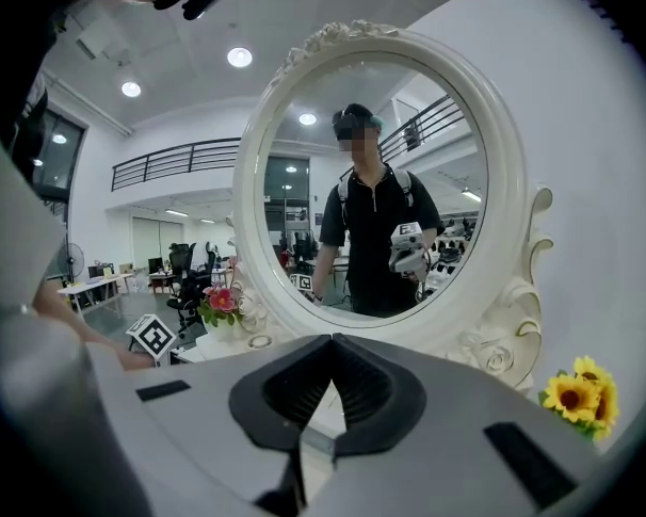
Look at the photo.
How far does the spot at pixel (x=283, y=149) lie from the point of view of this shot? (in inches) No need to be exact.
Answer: 143
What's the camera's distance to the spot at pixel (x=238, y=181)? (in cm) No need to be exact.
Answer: 35
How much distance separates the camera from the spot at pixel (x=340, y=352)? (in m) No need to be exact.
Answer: 0.09
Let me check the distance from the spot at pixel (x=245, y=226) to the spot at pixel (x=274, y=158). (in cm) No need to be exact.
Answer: 429
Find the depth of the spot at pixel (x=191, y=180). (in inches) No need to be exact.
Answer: 119
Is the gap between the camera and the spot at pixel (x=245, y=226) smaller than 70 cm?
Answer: Yes.
